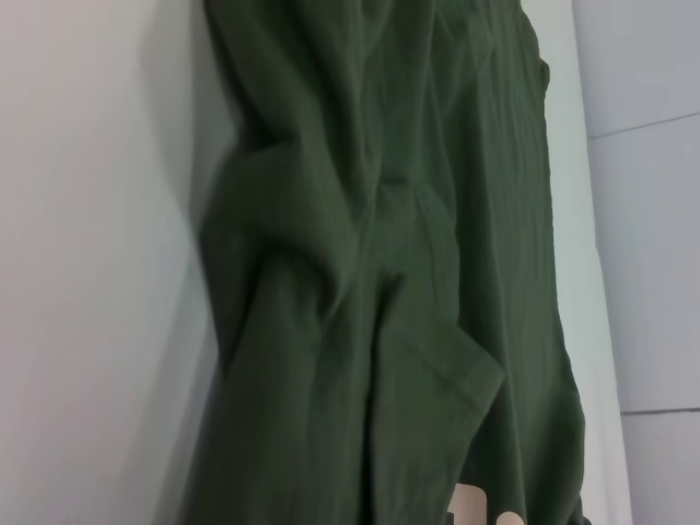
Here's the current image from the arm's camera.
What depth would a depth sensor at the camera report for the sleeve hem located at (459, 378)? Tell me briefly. Somewhere near 25.9 cm.
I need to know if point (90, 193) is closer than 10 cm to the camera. No.
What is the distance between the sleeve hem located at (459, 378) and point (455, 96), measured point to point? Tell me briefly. Somewhere around 16.3 cm.
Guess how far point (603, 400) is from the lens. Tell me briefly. 69.7 cm.
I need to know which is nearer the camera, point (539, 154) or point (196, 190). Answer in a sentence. It looks like point (196, 190) is nearer.
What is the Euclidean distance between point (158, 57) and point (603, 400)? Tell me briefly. roughly 65.1 cm
